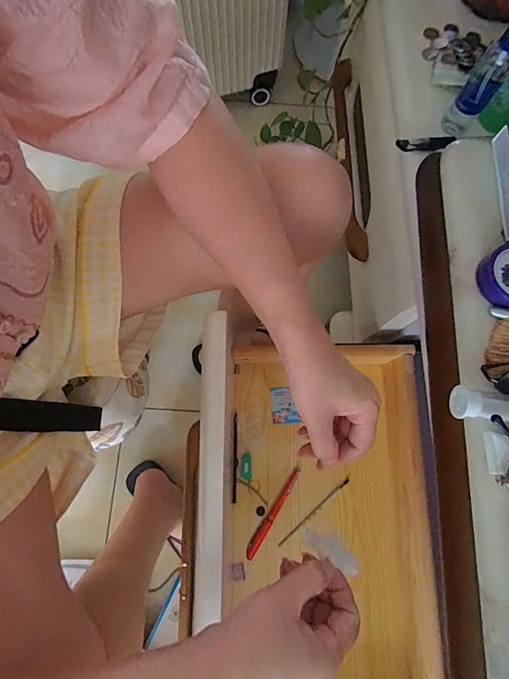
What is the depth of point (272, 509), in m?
0.489
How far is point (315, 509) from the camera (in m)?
0.493
